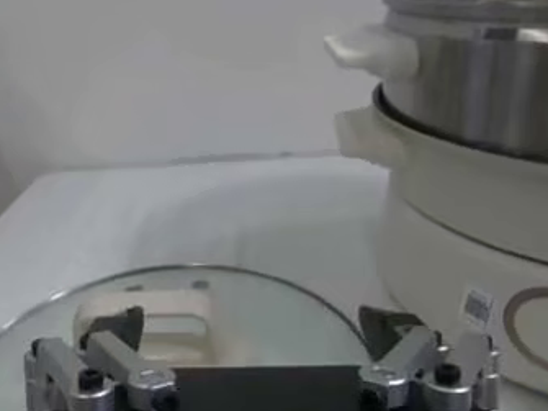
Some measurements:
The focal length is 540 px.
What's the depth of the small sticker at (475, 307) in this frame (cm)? 33.0 centimetres
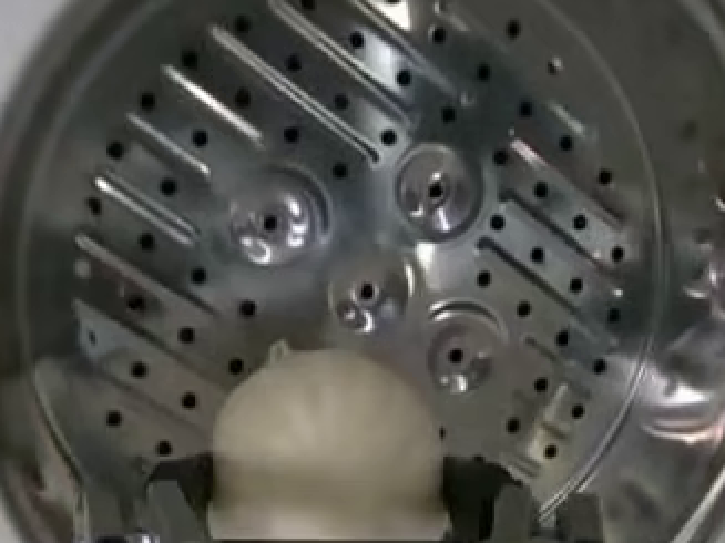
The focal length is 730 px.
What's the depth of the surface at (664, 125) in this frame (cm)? 31.3 centimetres
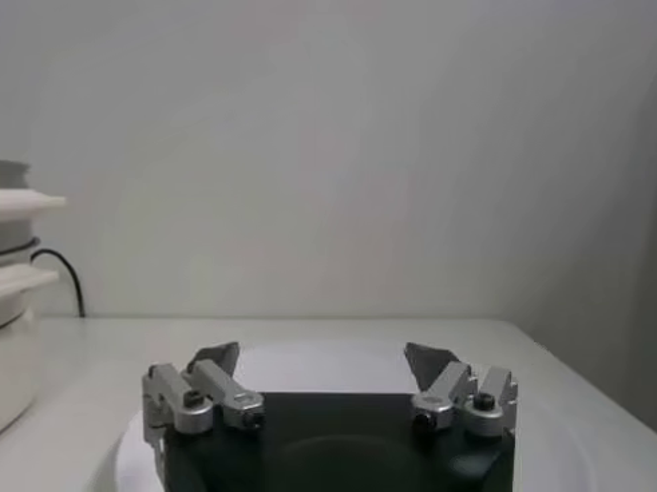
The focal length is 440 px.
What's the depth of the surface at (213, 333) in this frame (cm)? 57.9 centimetres
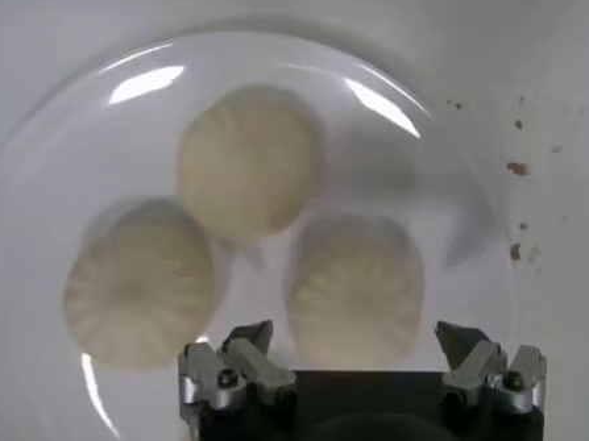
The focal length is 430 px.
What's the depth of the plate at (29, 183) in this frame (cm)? 24.4 centimetres
